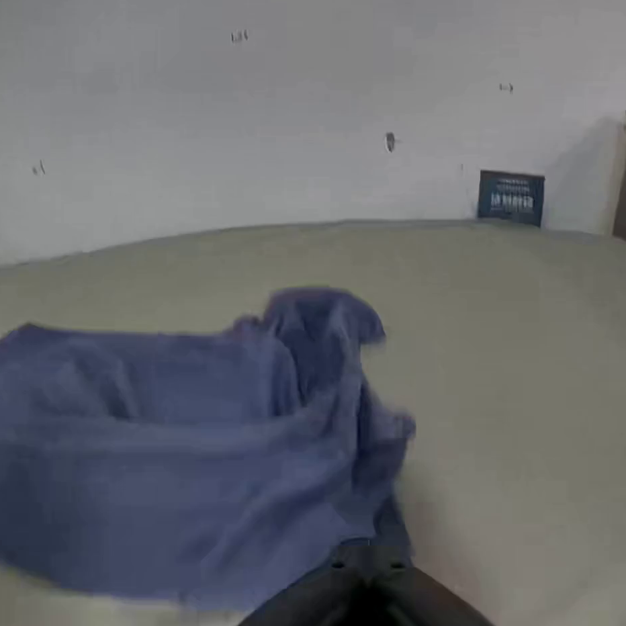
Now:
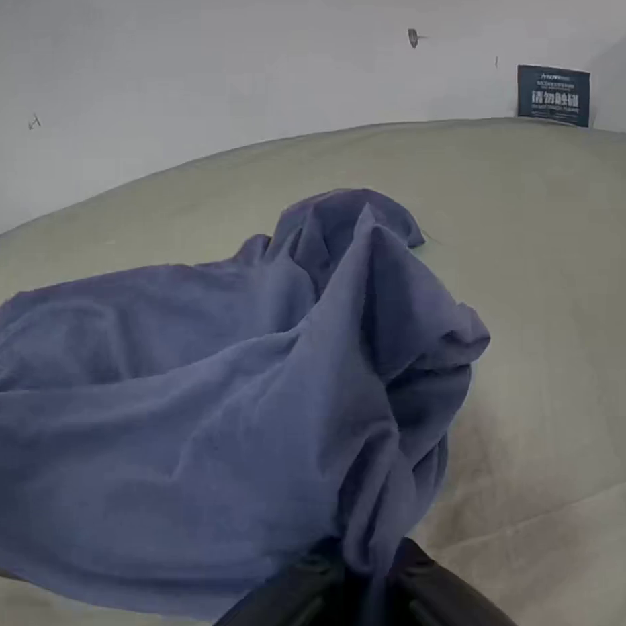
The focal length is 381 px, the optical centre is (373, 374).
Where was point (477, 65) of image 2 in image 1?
[444, 170]
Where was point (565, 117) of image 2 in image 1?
[520, 217]
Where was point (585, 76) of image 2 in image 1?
[540, 179]
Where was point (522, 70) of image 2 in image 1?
[484, 174]
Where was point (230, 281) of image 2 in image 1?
[228, 352]
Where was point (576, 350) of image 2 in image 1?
[502, 423]
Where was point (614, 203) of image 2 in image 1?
[550, 302]
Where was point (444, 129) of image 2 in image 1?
[411, 229]
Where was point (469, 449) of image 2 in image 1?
[414, 494]
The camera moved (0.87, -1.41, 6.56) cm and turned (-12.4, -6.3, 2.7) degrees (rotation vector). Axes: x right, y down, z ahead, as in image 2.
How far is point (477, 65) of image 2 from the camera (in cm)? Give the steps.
Match in image 1: (444, 170)
Lens distortion: too large to triangulate
Depth: about 60.9 cm
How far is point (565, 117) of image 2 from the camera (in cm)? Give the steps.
Match in image 1: (520, 217)
Lens distortion: too large to triangulate
Depth: about 66.9 cm
